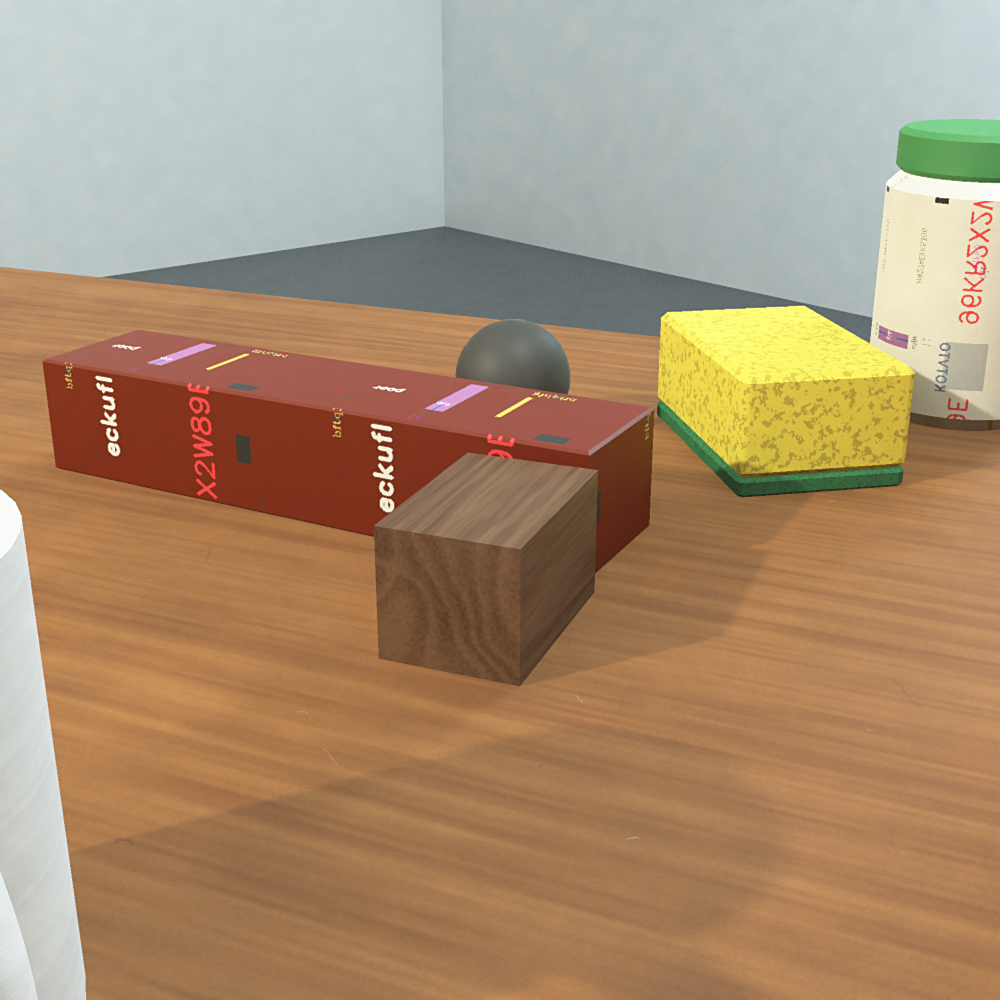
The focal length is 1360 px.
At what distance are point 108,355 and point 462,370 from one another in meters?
0.115

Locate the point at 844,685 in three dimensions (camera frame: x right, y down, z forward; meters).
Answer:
(0.078, 0.042, 0.308)

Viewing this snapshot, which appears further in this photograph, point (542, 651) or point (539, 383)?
point (539, 383)

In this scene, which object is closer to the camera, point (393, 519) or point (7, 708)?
point (7, 708)

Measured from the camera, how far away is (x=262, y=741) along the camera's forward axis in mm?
286

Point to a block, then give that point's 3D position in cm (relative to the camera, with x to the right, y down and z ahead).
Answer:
(486, 566), at (-0.3, 1.5, 30.0)

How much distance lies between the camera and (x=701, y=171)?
352.0 cm

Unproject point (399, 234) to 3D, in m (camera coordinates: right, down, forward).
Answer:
(-0.314, -0.830, 4.243)

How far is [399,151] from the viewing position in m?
4.184

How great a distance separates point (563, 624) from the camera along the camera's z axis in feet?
1.090

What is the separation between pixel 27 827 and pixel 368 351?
0.404 metres

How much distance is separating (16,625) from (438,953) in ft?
0.296

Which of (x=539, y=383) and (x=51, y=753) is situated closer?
(x=51, y=753)

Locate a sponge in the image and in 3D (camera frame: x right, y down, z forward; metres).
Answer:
(783,400), at (0.085, -0.030, 0.407)

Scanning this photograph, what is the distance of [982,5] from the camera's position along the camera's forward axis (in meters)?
2.841

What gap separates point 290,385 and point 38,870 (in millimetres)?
227

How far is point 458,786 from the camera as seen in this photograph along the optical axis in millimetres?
270

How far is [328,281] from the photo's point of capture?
11.831ft

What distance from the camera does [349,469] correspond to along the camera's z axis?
1.259 ft
